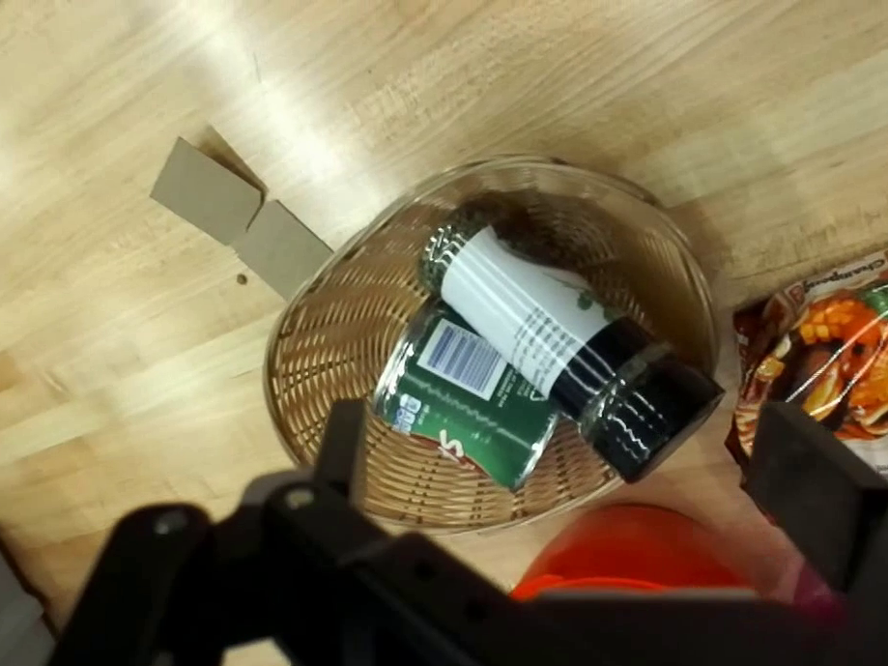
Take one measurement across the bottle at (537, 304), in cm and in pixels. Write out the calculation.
True size ≈ 12.5 cm
Edges: (447, 218), (681, 442)
Size in the image = √((681 − 447)² + (442 − 218)²) = 324 px
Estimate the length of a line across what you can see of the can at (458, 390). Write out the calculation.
True size ≈ 7.5 cm
Edges: (393, 350), (545, 444)
Size in the image = √((545 − 393)² + (444 − 350)²) = 179 px
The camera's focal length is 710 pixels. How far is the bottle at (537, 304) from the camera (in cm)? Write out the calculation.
Depth = focal length × true size / size in the image = 710 × 12.5 / 324 = 27.4 cm
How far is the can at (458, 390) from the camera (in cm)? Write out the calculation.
Depth = focal length × true size / size in the image = 710 × 7.5 / 179 = 29.7 cm
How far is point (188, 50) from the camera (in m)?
0.338
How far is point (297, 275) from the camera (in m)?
0.376
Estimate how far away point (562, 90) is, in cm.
29.3
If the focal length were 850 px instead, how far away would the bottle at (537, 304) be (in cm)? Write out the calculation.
Depth = focal length × true size / size in the image = 850 × 12.5 / 324 = 32.8 cm
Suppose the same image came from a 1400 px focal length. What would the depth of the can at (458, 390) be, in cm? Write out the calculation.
Depth = focal length × true size / size in the image = 1400 × 7.5 / 179 = 58.7 cm
